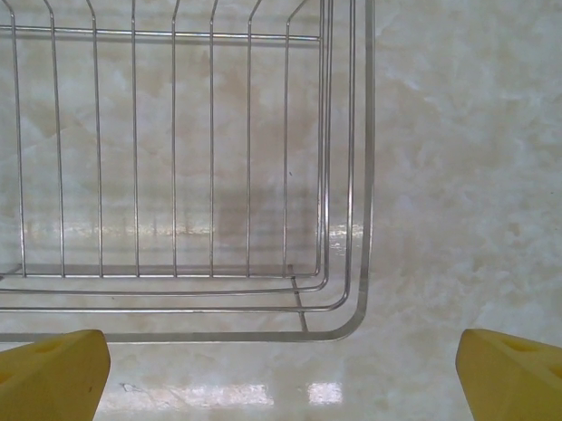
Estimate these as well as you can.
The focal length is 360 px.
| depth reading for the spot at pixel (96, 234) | 30.9 cm |
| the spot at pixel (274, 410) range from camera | 32.6 cm |
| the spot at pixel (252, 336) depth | 21.6 cm |
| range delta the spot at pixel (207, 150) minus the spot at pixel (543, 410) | 24.5 cm |
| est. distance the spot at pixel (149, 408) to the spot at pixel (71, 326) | 10.2 cm |
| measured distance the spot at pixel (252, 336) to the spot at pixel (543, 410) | 16.8 cm |
